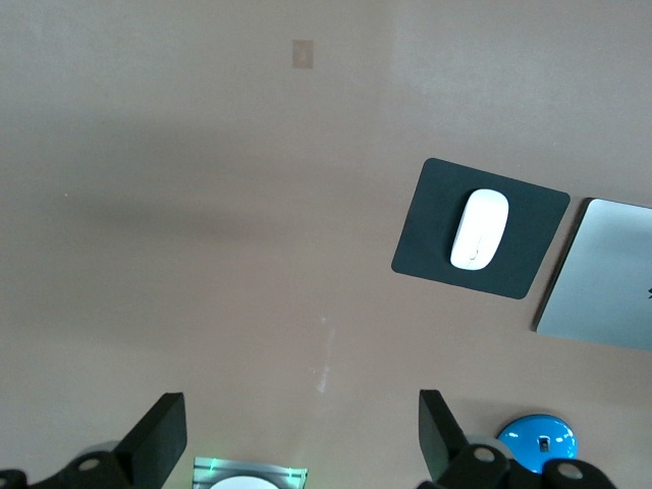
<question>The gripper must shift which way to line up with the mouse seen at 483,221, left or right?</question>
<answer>I'm going with right.</answer>
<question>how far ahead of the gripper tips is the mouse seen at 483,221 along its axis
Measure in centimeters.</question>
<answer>35.3 cm or so.</answer>
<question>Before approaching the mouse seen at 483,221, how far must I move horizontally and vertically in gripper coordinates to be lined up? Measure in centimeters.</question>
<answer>You'd move 20.9 cm to the right and 6.7 cm up.</answer>
